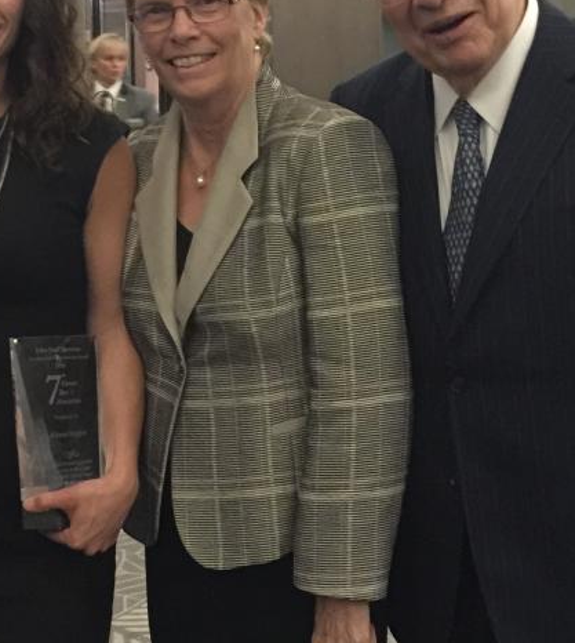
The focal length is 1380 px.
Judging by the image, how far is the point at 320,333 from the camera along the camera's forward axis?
1.80 m

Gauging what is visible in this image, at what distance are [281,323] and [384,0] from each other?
0.44m

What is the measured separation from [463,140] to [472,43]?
12 cm

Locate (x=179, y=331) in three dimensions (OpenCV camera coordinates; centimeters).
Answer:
(-14, 1, 184)

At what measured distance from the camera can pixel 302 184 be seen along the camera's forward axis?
71.8 inches

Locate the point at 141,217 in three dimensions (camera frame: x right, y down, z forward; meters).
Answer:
(-0.20, -0.15, 1.92)

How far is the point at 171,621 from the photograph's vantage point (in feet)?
6.40

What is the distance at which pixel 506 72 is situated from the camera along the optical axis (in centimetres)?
179

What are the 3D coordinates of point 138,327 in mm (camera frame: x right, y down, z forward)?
(-208, 9, 1917)

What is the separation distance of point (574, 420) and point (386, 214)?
1.16ft

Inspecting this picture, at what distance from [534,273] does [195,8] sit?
563 mm

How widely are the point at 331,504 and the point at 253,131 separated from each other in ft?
1.66

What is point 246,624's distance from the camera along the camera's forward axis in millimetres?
1908

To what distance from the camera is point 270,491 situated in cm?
182

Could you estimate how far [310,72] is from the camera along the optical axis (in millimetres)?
9420

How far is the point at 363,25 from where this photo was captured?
934 centimetres

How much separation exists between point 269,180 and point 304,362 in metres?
0.25

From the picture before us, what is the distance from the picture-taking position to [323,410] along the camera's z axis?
1.80 metres
